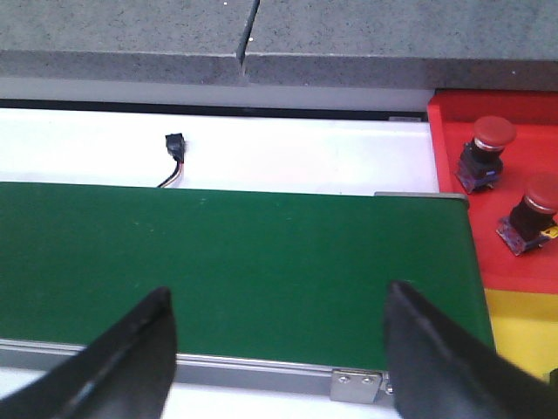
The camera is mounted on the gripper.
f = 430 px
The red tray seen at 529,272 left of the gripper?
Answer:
No
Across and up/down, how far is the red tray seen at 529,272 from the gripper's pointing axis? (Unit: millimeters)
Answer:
Right by 228 millimetres and down by 132 millimetres
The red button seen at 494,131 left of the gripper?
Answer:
No
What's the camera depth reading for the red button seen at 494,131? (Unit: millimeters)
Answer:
405 millimetres
